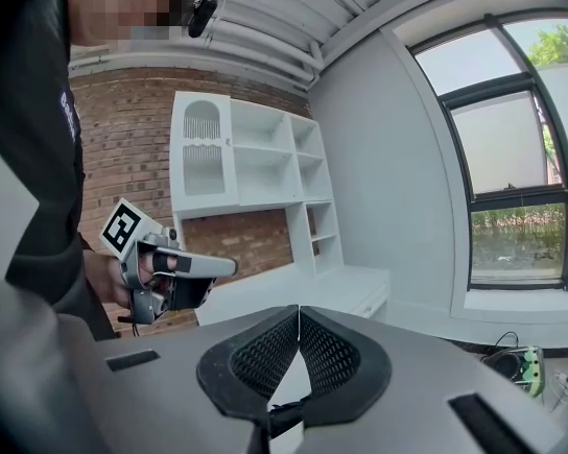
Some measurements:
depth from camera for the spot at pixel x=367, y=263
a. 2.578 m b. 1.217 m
b

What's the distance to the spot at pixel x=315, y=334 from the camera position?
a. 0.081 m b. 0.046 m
a

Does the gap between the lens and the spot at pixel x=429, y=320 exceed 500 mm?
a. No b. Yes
b

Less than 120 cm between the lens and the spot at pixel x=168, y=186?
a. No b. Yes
b

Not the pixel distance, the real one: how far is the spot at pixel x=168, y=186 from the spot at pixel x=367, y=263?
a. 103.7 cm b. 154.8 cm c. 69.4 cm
b

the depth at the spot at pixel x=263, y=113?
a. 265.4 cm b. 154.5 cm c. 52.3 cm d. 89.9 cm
d

